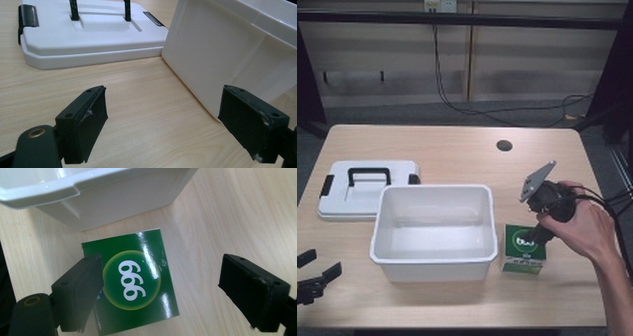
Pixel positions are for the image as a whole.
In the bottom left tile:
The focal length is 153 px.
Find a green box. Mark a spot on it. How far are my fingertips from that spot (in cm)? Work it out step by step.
Where the fingertips would meet: pixel (160, 260), depth ≈ 11.2 cm
Green box: pixel (137, 283), depth ≈ 14.1 cm
Forward = object depth − fingertip depth = 14.1 − 11.2 = 2.9 cm
Right of the fingertips ≈ -1.9 cm
Down from the fingertips ≈ 2.3 cm
Straight-line distance = √(forward² + right² + down²) = √(2.9² + (-1.9)² + 2.3²) = 4.2 cm
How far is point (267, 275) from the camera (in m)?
0.071
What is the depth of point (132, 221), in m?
0.225
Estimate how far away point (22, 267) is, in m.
0.201
